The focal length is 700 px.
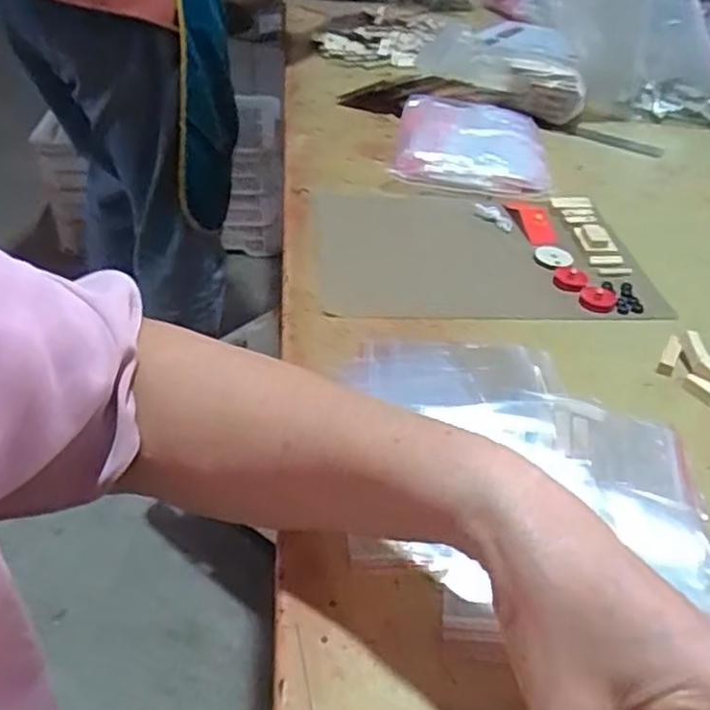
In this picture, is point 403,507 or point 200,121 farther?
point 200,121

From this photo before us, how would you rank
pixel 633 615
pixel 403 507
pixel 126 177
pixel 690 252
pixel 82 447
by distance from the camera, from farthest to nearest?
pixel 126 177
pixel 690 252
pixel 82 447
pixel 403 507
pixel 633 615

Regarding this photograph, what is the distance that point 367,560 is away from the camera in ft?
1.193

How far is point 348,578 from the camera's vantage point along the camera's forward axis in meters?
0.355

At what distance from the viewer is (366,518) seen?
304mm

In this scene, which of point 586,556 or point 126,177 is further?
point 126,177

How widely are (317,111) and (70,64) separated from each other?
35.3cm

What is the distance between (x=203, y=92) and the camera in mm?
1099

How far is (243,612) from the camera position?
1.216 metres

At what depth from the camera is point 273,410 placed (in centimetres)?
31.8

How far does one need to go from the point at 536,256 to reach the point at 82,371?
1.490 ft

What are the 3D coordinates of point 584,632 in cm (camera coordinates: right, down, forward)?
(7.6, 9.2, 22.7)

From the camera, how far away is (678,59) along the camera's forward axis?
1.197 m

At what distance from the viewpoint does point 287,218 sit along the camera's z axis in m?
0.687

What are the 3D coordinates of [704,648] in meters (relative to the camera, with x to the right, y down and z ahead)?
(0.116, 0.098, 0.226)

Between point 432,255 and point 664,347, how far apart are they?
0.914ft

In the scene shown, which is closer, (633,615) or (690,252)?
(633,615)

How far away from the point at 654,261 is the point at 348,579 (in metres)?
0.480

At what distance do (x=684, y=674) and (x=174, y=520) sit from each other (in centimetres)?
124.8

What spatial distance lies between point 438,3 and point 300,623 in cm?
168.4

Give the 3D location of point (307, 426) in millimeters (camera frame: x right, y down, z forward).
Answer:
(-20, 31, 305)

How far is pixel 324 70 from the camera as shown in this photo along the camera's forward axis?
3.705ft

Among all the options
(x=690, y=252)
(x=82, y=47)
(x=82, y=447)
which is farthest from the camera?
(x=82, y=47)
